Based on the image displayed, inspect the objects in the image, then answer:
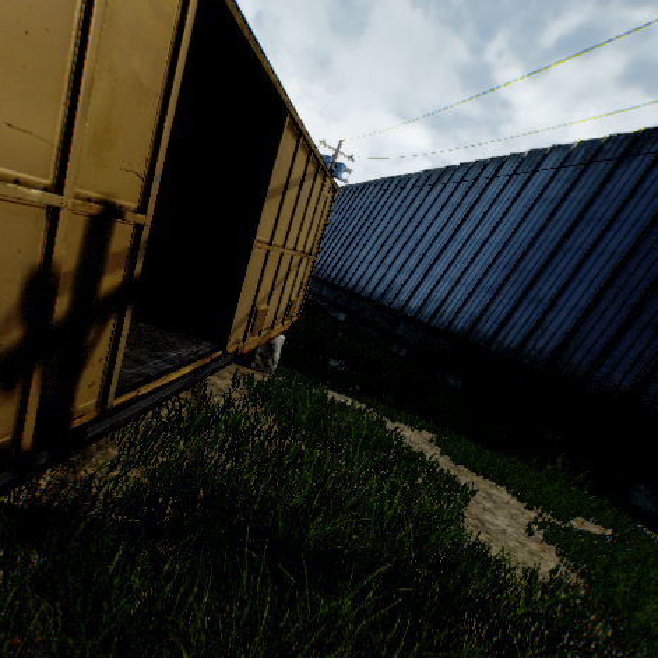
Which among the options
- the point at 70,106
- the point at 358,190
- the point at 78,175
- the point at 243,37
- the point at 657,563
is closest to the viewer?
the point at 70,106

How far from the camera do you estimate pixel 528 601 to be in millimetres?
3945

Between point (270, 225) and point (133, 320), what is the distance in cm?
224

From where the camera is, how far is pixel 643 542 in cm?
771

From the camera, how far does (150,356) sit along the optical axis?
15.1 ft

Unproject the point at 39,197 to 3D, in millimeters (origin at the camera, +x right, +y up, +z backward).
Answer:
(-1398, 626, -2205)

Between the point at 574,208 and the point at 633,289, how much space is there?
5.25 metres

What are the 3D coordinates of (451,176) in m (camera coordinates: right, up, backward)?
(7.38, 9.05, -27.65)

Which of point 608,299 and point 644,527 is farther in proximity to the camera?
point 608,299

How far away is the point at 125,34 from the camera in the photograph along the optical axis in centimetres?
254

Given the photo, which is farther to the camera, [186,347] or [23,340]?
[186,347]

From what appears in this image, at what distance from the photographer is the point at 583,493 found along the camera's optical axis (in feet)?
30.8

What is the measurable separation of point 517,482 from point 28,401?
8.00 meters

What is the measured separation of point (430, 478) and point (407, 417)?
3.31m

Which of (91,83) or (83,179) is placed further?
(83,179)

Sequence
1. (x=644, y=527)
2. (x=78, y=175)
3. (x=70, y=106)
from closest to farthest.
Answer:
1. (x=70, y=106)
2. (x=78, y=175)
3. (x=644, y=527)

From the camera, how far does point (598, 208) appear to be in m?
16.5

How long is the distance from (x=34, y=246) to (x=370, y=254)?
2958cm

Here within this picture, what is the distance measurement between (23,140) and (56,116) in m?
0.24

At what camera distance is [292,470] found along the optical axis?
4688 millimetres

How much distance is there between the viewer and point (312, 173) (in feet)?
25.8

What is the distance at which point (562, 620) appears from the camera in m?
3.88

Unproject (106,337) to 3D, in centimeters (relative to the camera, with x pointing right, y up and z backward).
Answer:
(-159, -7, -320)
